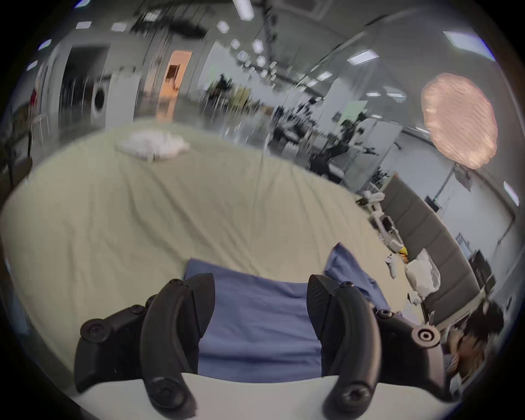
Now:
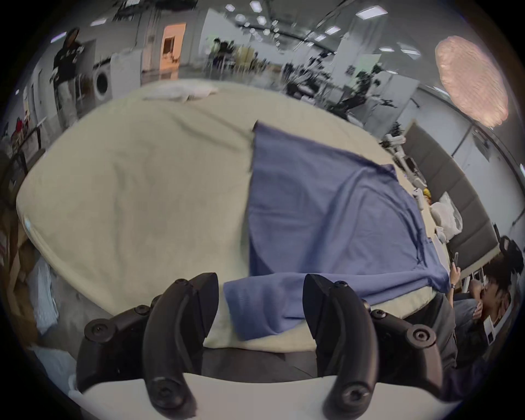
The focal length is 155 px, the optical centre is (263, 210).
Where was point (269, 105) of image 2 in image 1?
[237, 171]
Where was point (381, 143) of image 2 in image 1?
[358, 201]
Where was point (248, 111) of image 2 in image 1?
[208, 183]
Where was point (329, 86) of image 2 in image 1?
[314, 133]
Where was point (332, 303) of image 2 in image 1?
on the gripper
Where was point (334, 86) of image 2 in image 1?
[319, 133]
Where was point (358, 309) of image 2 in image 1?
on the gripper
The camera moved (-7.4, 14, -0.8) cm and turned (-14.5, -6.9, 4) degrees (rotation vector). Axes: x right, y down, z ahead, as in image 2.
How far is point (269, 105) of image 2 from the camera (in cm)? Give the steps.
In image 1: (237, 171)
Lens distortion: too large to triangulate
Estimated depth ~ 53.8 cm
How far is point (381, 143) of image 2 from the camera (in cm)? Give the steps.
In image 1: (358, 201)
Lens distortion: too large to triangulate
Estimated depth ~ 84.8 cm
